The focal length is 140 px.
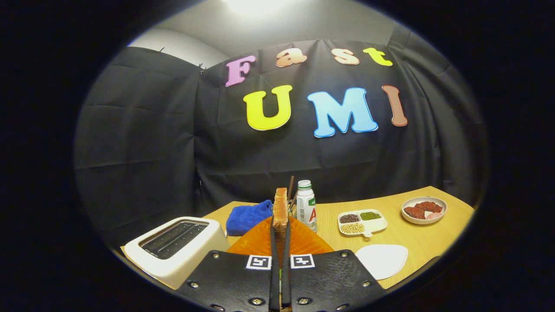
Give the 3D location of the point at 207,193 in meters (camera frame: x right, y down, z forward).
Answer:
(-0.576, 0.284, 0.971)

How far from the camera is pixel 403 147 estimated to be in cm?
59.5

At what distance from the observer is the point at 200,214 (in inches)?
37.10

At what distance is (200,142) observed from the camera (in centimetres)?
95.5

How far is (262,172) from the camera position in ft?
2.717

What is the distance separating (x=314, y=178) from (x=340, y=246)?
480mm

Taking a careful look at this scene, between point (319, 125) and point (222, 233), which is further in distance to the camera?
point (319, 125)

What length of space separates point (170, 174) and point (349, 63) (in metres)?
1.485

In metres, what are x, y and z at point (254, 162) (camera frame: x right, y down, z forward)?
(-0.159, 0.005, 0.840)

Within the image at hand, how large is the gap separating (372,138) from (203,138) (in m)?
1.127

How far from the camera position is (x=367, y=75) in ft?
2.014

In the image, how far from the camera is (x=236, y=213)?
501 mm

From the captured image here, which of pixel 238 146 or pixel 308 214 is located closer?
pixel 308 214

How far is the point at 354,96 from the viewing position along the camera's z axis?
0.656m

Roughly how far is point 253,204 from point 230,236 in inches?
12.97

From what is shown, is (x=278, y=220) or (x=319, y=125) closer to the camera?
(x=278, y=220)

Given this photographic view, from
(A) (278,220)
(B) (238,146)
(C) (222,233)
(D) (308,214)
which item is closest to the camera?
(A) (278,220)

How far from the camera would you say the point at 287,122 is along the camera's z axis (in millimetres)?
777

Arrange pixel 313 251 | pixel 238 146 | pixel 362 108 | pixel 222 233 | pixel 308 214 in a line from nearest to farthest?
pixel 313 251
pixel 222 233
pixel 308 214
pixel 362 108
pixel 238 146

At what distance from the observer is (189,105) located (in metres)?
0.896

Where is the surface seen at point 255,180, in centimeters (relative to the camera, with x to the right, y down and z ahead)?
(-15.8, 12.8, 84.5)

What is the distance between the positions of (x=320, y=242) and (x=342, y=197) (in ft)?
2.359

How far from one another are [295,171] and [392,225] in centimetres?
57.4
